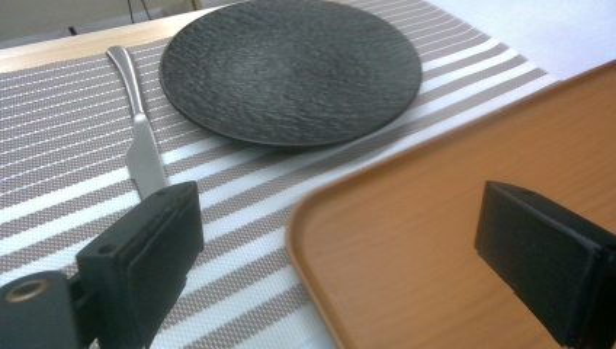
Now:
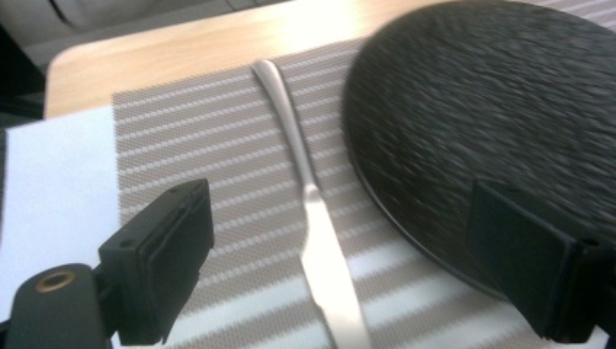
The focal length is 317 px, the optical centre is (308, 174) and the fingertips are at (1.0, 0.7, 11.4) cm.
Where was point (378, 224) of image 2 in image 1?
[193, 131]
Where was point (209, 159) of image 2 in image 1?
[63, 109]
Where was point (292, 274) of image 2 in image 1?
[119, 167]
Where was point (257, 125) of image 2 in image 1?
[107, 87]
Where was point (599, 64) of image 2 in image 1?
[354, 29]
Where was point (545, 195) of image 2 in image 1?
[308, 99]
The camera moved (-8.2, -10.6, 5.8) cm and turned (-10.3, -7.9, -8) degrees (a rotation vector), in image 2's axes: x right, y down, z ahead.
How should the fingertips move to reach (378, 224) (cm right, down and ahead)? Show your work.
Same point in image 1: (193, 131)
Lens distortion: small
With the camera's turn undone = (193, 131) rotated by (10.3, 7.9, 8) degrees = (247, 61)
Disparity in y = 61 − 224 = -163 px
Pixels from centre = 61 − 174 = -113 px
Depth = (focal length × move down − pixels from centre × move ahead) ÷ disparity = (317 × (-10.6) − (-113) × 5.8) ÷ (-163) = (-3360.2 − (-655.4)) ÷ (-163) = -2704.8 ÷ (-163) = 16.6 cm
Right of the camera = (x − centre x) × depth ÷ focal length = (378 − 308) × 16.6 ÷ 317 = 3.7 cm
Down from the camera = (y − centre y) × depth ÷ focal length = (224 − 174) × 16.6 ÷ 317 = 2.6 cm
From the fingertips = (right, down, depth) − fingertips = (3.7, 2.6, 16.6) − (1.0, 0.7, 11.4) = (2.7, 1.9, 5.2) cm
If I closed now, would that point be between the fingertips? no
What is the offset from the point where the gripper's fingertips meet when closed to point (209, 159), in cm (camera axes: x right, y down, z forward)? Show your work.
Same point in image 1: (63, 109)
Lens distortion: small
With the camera's turn undone = (63, 109) rotated by (10.3, 7.9, 8) degrees = (129, 25)
Disparity in y = 25 − 159 = -134 px
Pixels from centre = 25 − 174 = -149 px
Depth = (focal length × move down − pixels from centre × move ahead) ÷ disparity = (317 × (-10.6) − (-149) × 5.8) ÷ (-134) = (-3360.2 − (-864.2)) ÷ (-134) = -2496 ÷ (-134) = 18.6 cm
Right of the camera = (x − centre x) × depth ÷ focal length = (209 − 308) × 18.6 ÷ 317 = -5.8 cm
Down from the camera = (y − centre y) × depth ÷ focal length = (159 − 174) × 18.6 ÷ 317 = -0.9 cm
From the fingertips = (right, down, depth) − fingertips = (-5.8, -0.9, 18.6) − (1.0, 0.7, 11.4) = (-6.8, -1.6, 7.2) cm
If I closed now, would that point be between the fingertips? no
